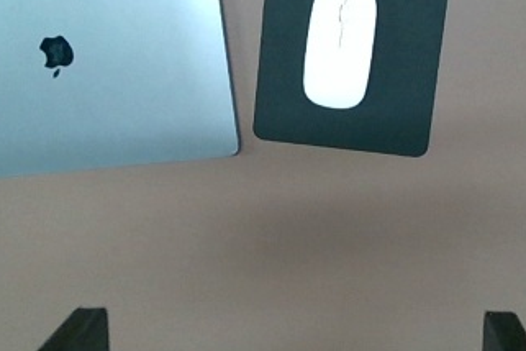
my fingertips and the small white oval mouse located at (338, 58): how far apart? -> roughly 41.0 cm
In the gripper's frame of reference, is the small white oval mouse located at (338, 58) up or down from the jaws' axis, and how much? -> up: 5.1 cm
